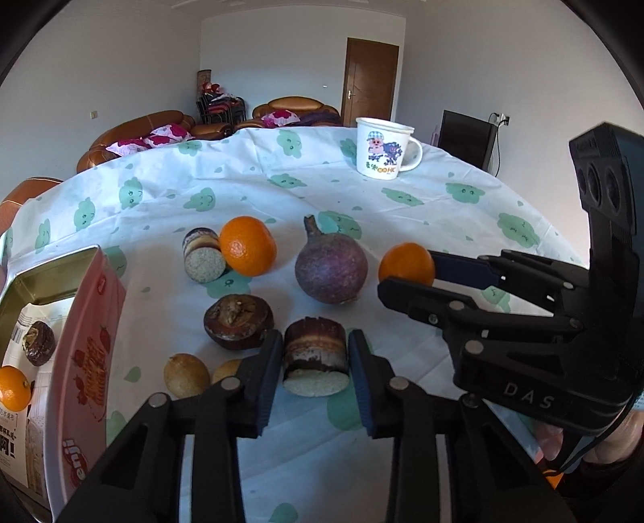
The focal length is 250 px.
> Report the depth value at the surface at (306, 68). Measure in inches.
Approx. 118.7 inches.
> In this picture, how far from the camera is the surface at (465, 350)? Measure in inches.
Approx. 2.7 inches.
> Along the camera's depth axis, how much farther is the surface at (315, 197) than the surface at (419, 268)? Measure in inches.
Approx. 6.5 inches.
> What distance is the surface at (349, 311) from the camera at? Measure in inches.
Approx. 6.6 inches.
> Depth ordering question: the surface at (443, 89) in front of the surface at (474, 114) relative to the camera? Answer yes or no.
No.
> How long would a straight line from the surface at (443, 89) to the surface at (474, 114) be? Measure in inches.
Approx. 31.3 inches.
